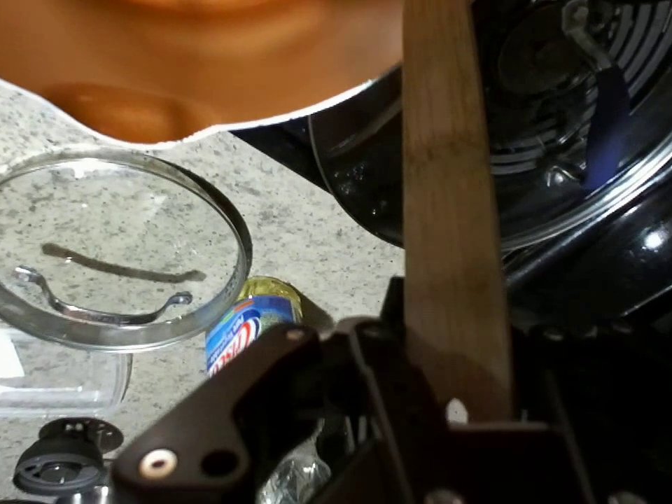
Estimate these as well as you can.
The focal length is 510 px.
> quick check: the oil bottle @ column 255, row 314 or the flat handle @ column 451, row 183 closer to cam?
The flat handle
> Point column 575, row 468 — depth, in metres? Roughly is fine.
0.09 m
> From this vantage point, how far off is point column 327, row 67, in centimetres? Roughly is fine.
19 cm
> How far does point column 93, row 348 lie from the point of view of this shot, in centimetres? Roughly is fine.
50 cm
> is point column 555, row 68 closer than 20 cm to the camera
No
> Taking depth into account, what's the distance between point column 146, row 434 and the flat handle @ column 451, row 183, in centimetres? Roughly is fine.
10 cm
